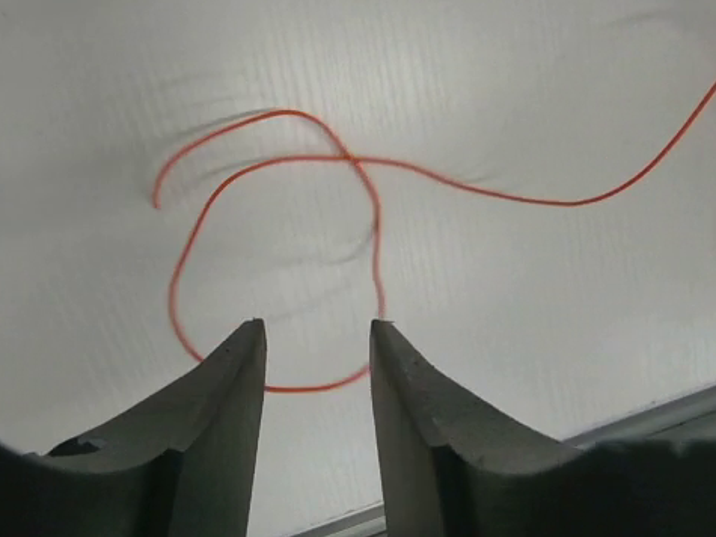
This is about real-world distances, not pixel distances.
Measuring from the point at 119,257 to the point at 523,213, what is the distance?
0.188 m

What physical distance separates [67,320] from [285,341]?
0.098 m

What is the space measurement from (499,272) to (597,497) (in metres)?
0.267

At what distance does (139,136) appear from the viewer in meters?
0.234

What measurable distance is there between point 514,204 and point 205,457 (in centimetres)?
23.7

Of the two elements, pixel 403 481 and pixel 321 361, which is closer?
pixel 403 481

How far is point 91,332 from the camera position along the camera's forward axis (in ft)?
0.828

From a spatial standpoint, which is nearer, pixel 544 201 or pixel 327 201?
pixel 327 201

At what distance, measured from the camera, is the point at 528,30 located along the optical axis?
0.264m

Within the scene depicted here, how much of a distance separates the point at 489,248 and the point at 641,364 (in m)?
0.122

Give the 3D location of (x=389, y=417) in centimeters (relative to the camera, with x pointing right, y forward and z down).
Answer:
(0.5, 10.6, 2.7)

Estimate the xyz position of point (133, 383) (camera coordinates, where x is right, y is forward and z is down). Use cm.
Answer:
(-10.5, 26.5, 5.4)

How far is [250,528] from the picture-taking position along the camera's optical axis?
0.305 metres

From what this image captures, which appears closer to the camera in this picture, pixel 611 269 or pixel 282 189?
pixel 282 189

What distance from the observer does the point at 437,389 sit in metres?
0.097

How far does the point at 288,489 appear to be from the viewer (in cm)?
30.3

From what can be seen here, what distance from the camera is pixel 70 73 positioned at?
0.726ft

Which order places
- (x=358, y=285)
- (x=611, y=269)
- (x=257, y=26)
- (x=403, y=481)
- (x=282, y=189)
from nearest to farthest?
(x=403, y=481)
(x=257, y=26)
(x=282, y=189)
(x=358, y=285)
(x=611, y=269)

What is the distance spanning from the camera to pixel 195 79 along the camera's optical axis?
0.234 m

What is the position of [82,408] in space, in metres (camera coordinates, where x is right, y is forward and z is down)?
(-0.129, 0.263, 0.065)

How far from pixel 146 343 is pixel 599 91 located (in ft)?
0.784

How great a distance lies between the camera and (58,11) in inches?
8.44

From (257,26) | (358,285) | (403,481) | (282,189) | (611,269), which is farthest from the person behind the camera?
(611,269)
